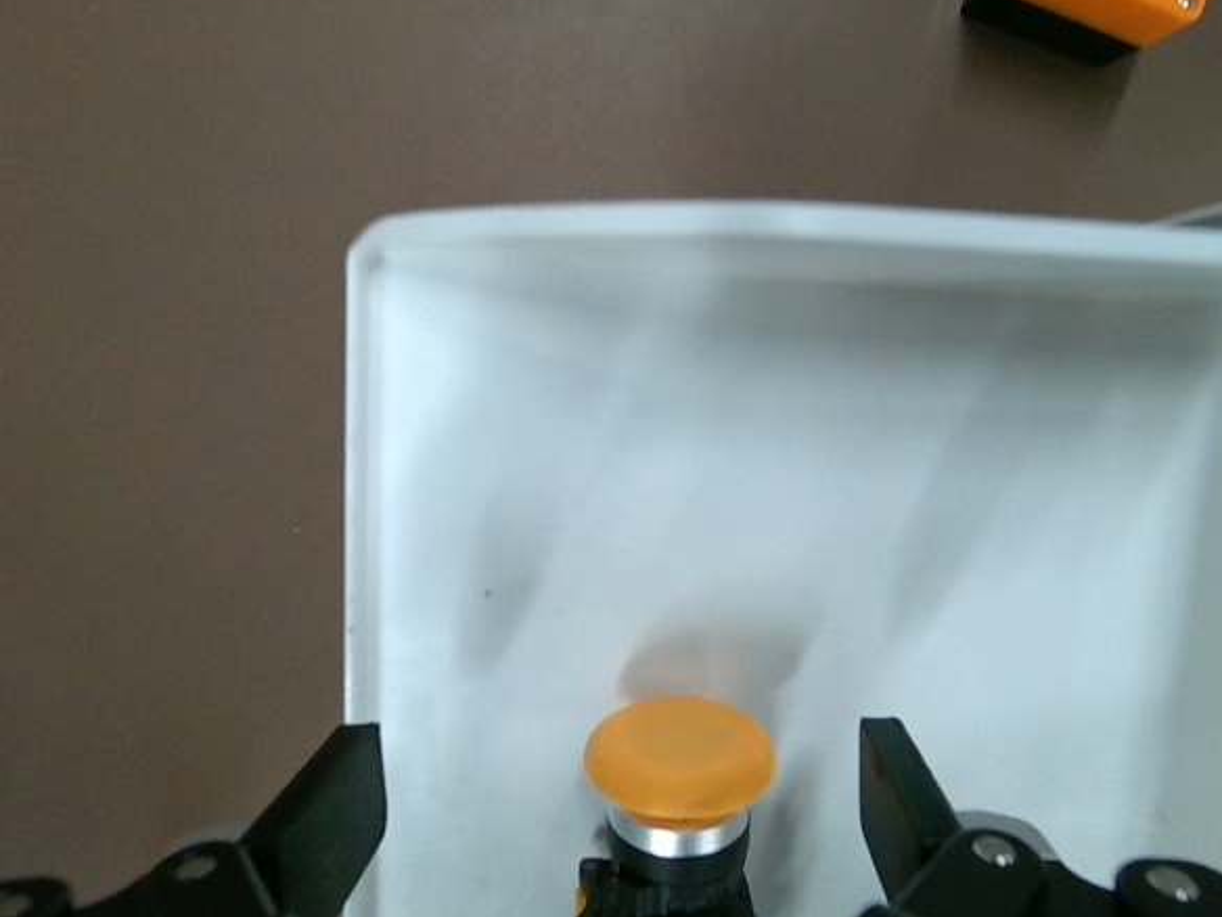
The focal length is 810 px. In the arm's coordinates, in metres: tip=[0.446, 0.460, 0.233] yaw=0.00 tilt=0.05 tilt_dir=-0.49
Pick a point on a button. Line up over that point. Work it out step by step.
Button: at (674, 767)
Going straight down, the gripper lands at: (621, 733)
Gap right in the image ≈ 0.010 m
Gap up in the image ≈ -0.003 m
Image right, in the arm's axes = (cos(yaw), sin(yaw)) = (cos(0.00), sin(0.00)) = (1.000, 0.000)
Image up, in the arm's axes = (-sin(yaw), cos(yaw)) = (0.000, 1.000)
Move = gap right · image right + gap up · image up = 0.010 · (1.000, 0.000) + (-0.003) · (0.000, 1.000) = (0.010, -0.003) m
New position = tip + move = (0.446, 0.460) + (0.010, -0.003) = (0.456, 0.457) m
Distance to move = √(0.010² + (-0.003)²) = 0.010 m
Lined up to begin with (within 0.02 m)? 0.010 < 0.02, so yes
